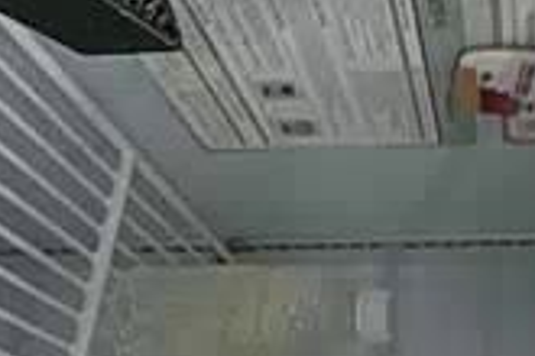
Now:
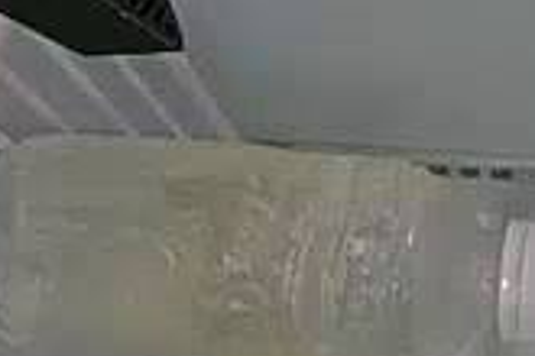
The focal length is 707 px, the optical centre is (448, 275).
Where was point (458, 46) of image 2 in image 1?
[336, 191]
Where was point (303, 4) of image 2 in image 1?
[250, 179]
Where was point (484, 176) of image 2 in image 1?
[366, 248]
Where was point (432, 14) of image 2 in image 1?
[319, 179]
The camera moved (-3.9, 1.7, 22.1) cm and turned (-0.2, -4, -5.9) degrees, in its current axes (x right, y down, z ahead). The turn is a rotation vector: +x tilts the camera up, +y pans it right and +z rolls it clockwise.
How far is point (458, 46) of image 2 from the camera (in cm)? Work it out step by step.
In image 1: (336, 191)
Lens distortion: small
Without the rotation = (336, 191) rotated by (0.2, 4, 5.9) degrees = (395, 181)
Shift in y = 181 − 46 = 135 px
Pixels from centre = 181 − 275 = -94 px
Depth = (focal length × move down − pixels from centre × move ahead) ÷ shift = (707 × 1.7 − (-94) × 22.1) ÷ 135 = (1201.9 − (-2077.4)) ÷ 135 = 3279.3 ÷ 135 = 24.3 cm
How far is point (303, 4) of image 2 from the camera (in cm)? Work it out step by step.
In image 1: (250, 179)
Lens distortion: small
Without the rotation = (250, 179) rotated by (0.2, 4, 5.9) degrees = (313, 161)
Shift in y = 161 − 4 = 157 px
Pixels from centre = 161 − 275 = -114 px
Depth = (focal length × move down − pixels from centre × move ahead) ÷ shift = (707 × 1.7 − (-114) × 22.1) ÷ 157 = (1201.9 − (-2519.4)) ÷ 157 = 3721.3 ÷ 157 = 23.7 cm
